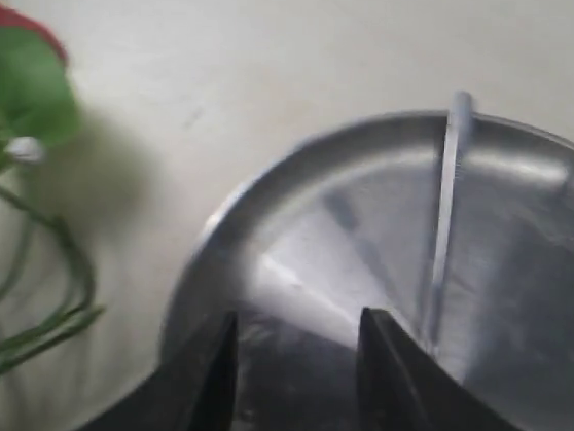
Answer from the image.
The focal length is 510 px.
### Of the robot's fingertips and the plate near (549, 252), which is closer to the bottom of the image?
The robot's fingertips.

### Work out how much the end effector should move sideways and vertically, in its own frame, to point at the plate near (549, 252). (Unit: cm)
11.6 cm to the right / 2.9 cm down.

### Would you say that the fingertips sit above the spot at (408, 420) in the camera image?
Yes.

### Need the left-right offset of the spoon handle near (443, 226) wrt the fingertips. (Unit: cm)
7.0 cm to the right.

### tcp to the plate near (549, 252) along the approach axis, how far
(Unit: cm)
11.1 cm.

